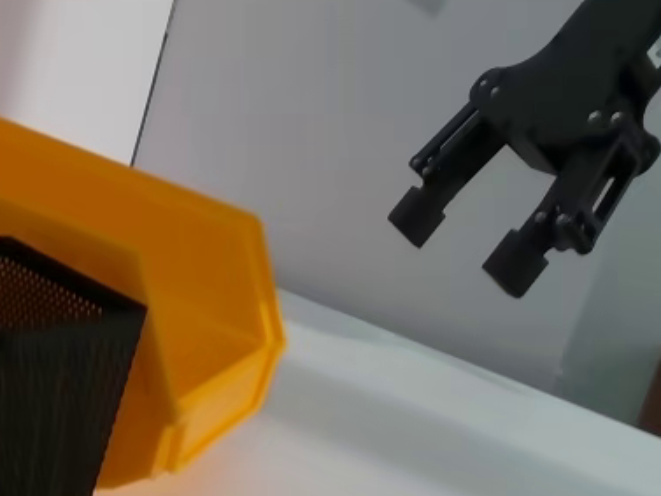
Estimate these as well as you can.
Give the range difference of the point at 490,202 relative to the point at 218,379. Approx. 40.4 cm
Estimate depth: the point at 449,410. Approx. 72.4 cm
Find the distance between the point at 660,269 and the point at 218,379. Approx. 246.4 cm
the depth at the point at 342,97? Approx. 88.9 cm
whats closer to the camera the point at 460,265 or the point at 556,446 The point at 556,446
